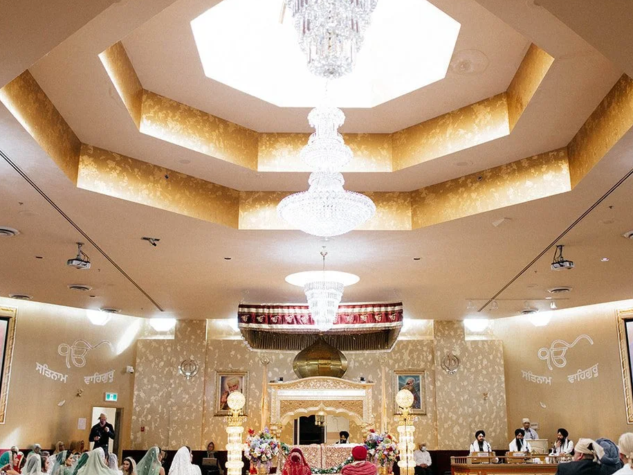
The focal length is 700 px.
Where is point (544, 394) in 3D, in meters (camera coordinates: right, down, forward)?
(6.01, 4.12, 18.24)

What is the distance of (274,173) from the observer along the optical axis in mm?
9965

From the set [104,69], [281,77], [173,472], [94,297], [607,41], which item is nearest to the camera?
[607,41]

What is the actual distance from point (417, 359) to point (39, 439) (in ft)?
31.5

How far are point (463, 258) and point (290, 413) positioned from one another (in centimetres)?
804

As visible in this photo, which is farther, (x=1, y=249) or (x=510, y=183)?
(x=1, y=249)

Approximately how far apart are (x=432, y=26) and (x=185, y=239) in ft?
17.1

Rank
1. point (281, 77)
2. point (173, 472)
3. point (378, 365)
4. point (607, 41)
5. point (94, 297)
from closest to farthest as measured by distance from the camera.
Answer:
point (607, 41) < point (281, 77) < point (173, 472) < point (94, 297) < point (378, 365)

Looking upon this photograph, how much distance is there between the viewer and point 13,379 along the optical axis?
16377 mm

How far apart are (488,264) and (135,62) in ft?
24.8

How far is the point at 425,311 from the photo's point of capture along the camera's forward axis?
57.8 ft

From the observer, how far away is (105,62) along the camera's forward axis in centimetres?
738

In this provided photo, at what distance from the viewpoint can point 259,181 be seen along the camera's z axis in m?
10.4

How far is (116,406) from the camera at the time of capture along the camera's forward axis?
60.8 feet

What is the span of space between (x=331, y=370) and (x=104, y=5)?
12689 mm

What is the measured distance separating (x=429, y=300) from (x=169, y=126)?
9114mm

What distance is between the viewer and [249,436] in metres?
16.0

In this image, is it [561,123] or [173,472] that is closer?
[561,123]

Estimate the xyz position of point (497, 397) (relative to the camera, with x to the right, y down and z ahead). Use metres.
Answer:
(4.88, 4.28, 18.68)

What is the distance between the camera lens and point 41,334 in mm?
17078

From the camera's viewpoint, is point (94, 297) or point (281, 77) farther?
point (94, 297)

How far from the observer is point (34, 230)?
10.9 metres

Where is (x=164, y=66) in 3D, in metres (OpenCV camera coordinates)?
(-1.76, -2.00, 8.13)
